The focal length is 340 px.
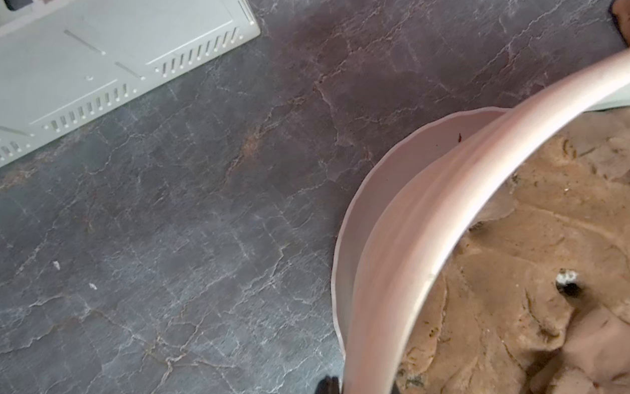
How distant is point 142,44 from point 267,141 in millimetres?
88

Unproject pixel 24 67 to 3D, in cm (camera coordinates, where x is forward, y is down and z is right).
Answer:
(19.3, -6.1, -14.5)

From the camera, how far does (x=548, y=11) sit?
226 mm

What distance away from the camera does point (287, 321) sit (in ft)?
0.790

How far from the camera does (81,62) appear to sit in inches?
8.06

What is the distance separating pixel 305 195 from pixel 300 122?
0.160ft

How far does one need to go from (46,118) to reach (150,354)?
160 mm

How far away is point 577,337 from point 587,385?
1.5 centimetres

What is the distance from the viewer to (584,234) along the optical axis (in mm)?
109

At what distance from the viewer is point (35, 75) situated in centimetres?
20.0

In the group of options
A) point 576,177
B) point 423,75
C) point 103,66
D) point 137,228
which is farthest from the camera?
point 137,228

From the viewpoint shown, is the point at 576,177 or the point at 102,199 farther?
the point at 102,199

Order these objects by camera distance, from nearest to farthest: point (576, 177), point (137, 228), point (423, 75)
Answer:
point (576, 177), point (423, 75), point (137, 228)

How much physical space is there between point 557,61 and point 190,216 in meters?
0.282

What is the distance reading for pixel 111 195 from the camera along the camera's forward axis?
0.848ft

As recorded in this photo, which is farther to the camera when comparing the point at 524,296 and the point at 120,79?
the point at 120,79

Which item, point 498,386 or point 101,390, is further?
point 101,390

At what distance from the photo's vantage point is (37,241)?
263 millimetres

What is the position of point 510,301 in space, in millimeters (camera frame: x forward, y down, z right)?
(114, 35, 71)

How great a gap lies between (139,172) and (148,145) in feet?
0.064

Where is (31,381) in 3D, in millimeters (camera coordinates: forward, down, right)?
(261, 121, -194)

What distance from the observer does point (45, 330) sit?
261 mm

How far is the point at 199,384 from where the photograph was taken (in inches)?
9.71
